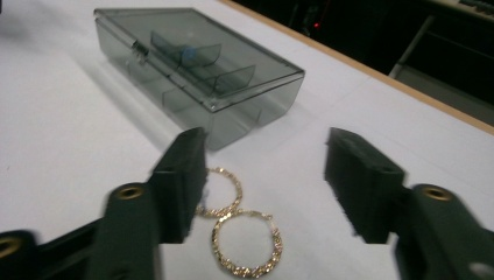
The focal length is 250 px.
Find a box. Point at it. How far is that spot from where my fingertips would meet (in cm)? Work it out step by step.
Where the fingertips would meet: pixel (266, 154), depth: about 11.2 cm
Box: pixel (221, 84), depth: about 26.1 cm
Ahead = object depth - fingertip depth = 26.1 - 11.2 = 14.9 cm
Right of the fingertips: about -3.4 cm
Down from the fingertips: about -6.3 cm
Total distance = sqrt(ahead^2 + right^2 + down^2) = sqrt(14.9^2 + (-3.4)^2 + (-6.3)^2) = 16.5 cm
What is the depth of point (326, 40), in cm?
183.9
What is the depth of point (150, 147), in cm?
20.1
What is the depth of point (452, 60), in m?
1.297
